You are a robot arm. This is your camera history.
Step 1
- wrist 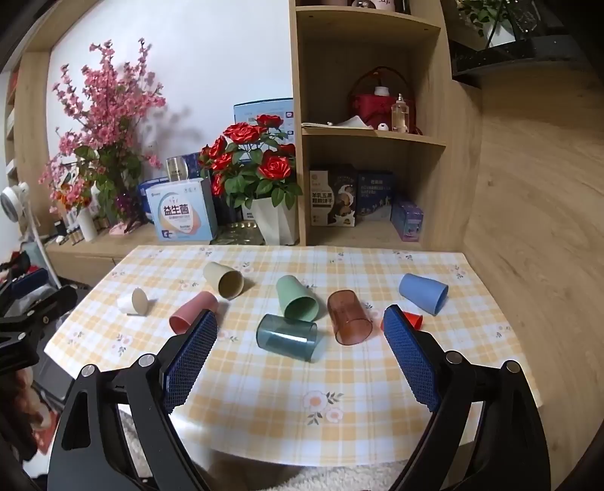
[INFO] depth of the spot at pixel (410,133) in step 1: 643 mm
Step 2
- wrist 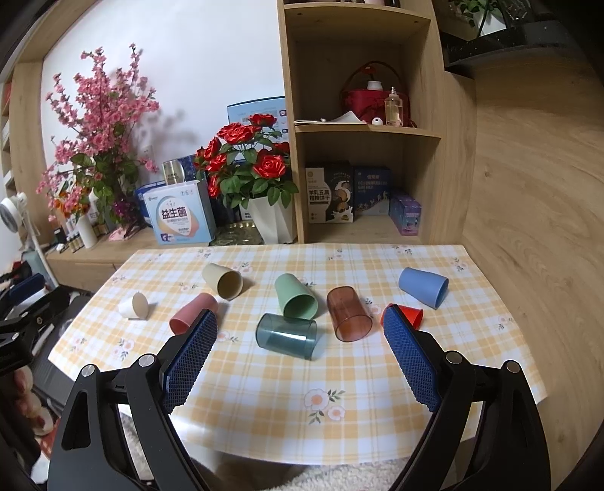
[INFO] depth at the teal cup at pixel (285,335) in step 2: 357 mm
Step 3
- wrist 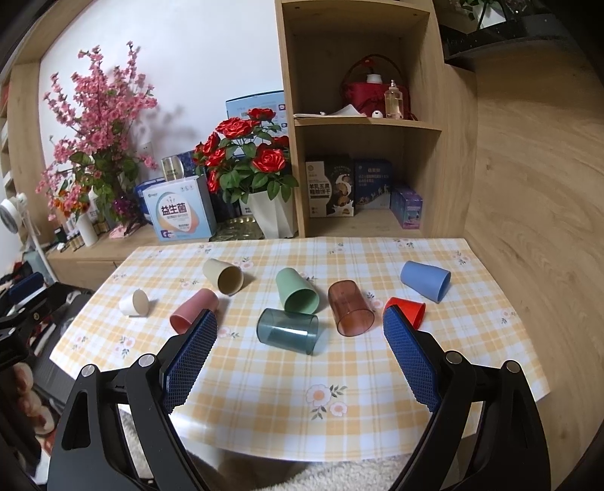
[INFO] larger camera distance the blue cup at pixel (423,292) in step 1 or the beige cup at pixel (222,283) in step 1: the beige cup
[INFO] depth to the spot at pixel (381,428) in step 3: 243 mm
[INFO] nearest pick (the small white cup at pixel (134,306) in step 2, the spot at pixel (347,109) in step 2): the small white cup at pixel (134,306) in step 2
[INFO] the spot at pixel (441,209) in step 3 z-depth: 605 mm
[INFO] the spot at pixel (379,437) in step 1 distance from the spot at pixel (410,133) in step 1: 817 mm
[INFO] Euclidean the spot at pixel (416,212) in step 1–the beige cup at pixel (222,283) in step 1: 652 mm
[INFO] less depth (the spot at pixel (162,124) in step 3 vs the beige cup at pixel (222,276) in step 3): the beige cup at pixel (222,276) in step 3
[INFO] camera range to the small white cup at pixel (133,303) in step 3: 434 mm
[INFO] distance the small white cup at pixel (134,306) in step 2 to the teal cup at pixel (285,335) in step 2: 374 mm
